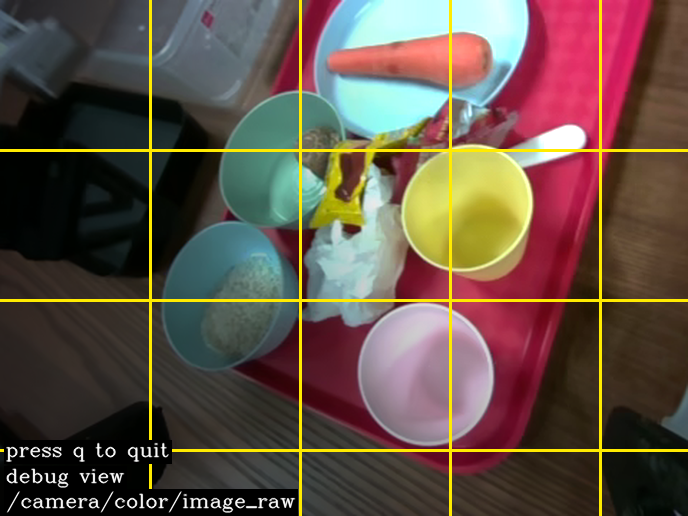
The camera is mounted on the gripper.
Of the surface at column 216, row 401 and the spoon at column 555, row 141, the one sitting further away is the surface at column 216, row 401.
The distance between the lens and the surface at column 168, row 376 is 44 centimeters.
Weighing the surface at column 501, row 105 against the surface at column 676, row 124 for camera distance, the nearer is the surface at column 676, row 124.
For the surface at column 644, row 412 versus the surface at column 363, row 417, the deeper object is the surface at column 363, row 417.
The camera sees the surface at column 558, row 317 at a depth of 29 centimeters.
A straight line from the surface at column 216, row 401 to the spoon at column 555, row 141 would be 35 centimeters long.
